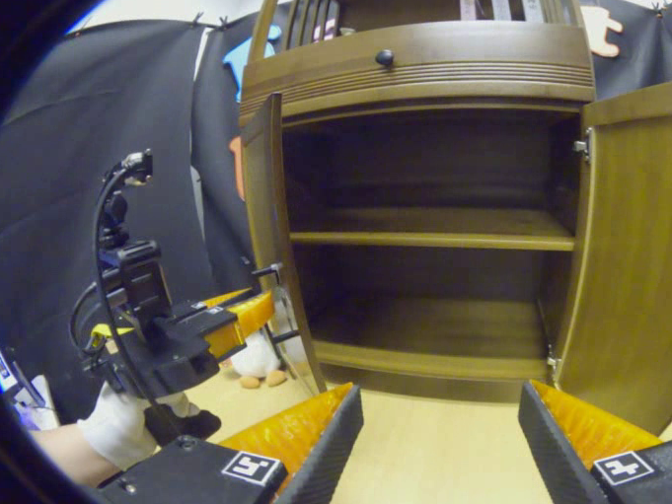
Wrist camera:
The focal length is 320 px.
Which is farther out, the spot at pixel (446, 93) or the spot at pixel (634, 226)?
the spot at pixel (446, 93)

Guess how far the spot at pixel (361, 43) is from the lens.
~14.8 inches

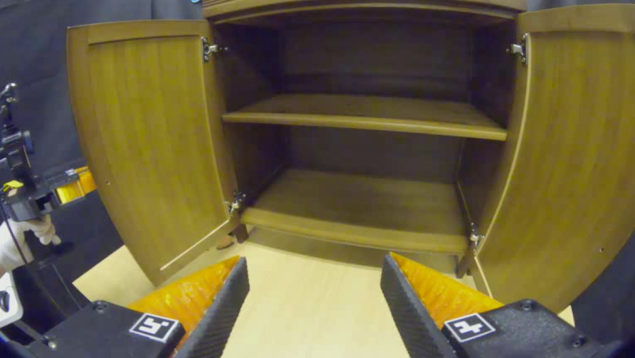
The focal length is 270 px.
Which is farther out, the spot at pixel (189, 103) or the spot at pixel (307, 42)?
the spot at pixel (307, 42)

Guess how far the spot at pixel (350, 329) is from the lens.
~17.3 inches

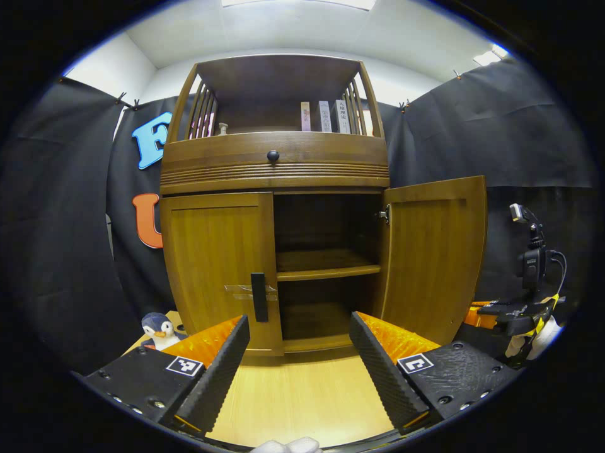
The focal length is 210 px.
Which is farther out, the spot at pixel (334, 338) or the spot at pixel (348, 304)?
the spot at pixel (348, 304)

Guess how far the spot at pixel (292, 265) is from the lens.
~21.3 inches

